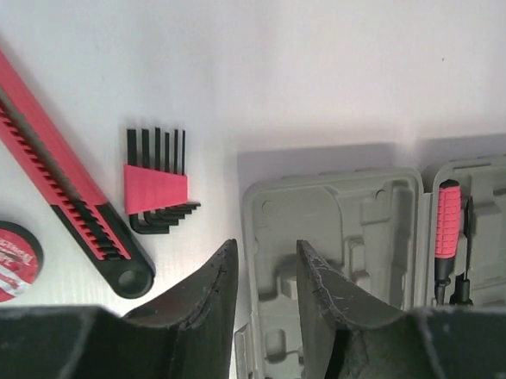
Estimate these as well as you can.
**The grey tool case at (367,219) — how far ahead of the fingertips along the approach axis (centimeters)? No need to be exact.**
About 6 centimeters.

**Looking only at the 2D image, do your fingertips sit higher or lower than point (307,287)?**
In the 2D image, the fingertips appear higher than point (307,287).

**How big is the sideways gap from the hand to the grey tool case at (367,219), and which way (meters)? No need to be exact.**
0.07 meters right.

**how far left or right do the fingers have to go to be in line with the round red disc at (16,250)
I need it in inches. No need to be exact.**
About 5 inches left.

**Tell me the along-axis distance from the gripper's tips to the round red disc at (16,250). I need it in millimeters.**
14 millimeters more.

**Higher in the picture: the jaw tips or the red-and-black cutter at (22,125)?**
In the picture, the red-and-black cutter at (22,125) appears higher than the jaw tips.

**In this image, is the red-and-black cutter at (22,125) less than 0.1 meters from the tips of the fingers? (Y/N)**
N

